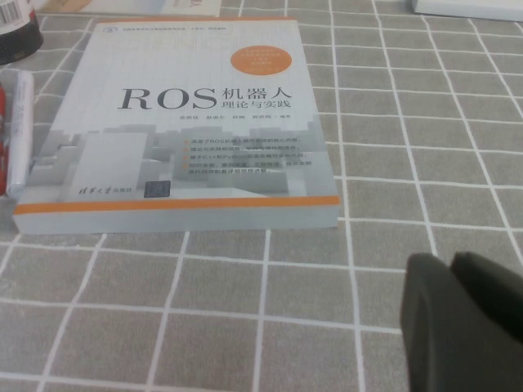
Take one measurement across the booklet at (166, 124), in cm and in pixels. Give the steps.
Physical span ≈ 18.6 cm
Edges: (51, 127), (319, 122)
Span in pixels = √((319 - 51)² + (127 - 122)²) = 268 px
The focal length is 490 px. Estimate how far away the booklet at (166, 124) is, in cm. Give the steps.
Depth = focal length · physical span / span in pixels = 490 · 18.6 / 268 = 34.0 cm
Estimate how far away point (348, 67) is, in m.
0.443
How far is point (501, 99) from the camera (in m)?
0.405
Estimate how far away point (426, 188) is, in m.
0.323
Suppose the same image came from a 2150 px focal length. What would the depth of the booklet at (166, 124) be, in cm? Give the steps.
Depth = focal length · physical span / span in pixels = 2150 · 18.6 / 268 = 149.2 cm
